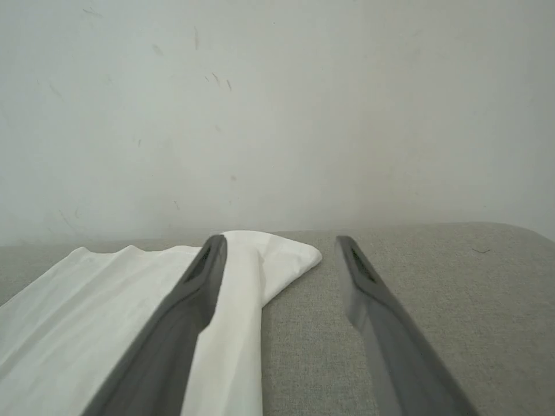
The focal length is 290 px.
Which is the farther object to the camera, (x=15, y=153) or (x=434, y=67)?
(x=15, y=153)

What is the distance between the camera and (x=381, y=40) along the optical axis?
374mm

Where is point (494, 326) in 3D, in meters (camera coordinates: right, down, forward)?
(0.178, 0.098, 0.226)

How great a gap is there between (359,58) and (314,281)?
1.012 feet

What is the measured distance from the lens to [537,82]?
37.3 cm

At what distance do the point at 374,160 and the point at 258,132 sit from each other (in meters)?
0.20

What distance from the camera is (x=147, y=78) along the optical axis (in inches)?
17.21

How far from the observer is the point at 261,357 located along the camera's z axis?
8.56 inches

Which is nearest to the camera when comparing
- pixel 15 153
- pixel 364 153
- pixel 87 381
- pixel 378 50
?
pixel 87 381

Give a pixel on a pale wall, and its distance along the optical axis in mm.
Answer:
(284,116), 442 mm

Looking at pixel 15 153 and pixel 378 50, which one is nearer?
pixel 378 50

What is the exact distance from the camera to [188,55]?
41.3 cm

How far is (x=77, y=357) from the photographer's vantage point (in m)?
0.24

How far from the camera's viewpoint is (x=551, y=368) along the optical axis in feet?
0.63

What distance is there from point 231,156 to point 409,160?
293mm

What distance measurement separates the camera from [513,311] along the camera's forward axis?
23.8 centimetres

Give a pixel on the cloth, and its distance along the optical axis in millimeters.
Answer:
(87,312), 288 millimeters

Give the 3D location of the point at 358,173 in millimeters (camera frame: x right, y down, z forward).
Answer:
(136, -58, 476)
